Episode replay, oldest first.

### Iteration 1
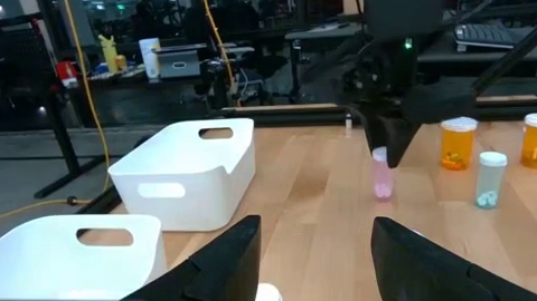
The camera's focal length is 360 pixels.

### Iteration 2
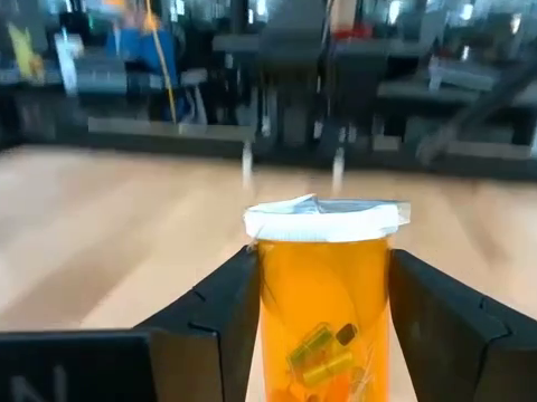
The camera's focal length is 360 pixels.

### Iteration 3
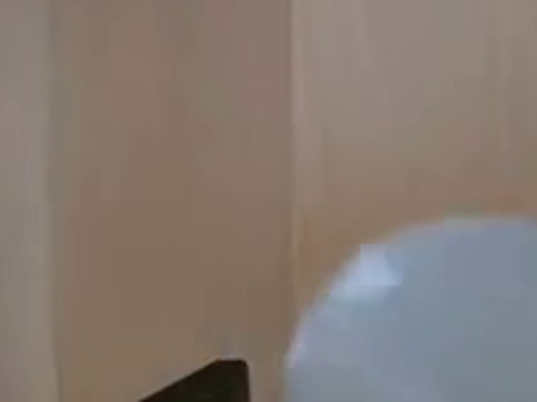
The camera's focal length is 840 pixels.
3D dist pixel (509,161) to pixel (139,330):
7.7 cm
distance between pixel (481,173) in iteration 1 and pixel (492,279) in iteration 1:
39.0 cm
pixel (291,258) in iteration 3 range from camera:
15.9 cm
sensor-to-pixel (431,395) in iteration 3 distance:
8.9 cm
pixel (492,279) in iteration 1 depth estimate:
6.4 cm
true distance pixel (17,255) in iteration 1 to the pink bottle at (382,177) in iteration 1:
38.6 cm
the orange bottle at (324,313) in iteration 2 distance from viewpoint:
9.3 cm
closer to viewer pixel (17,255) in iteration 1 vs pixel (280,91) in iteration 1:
Pixel (17,255) in iteration 1
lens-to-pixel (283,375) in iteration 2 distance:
9.7 cm
